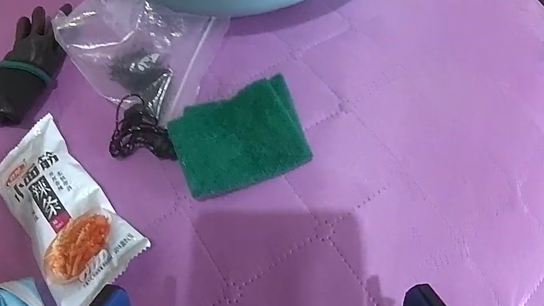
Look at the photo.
[request] Jaw opening for the green cloth located at [246, 139], in cm? Roughly is fine. Format: JSON
[reply] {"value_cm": 7}
[request] Work out how far the white snack packet located at [84, 244] is from the camera's viewpoint. Report lengths in cm. Roughly is fine. Format: JSON
[reply] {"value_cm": 17}
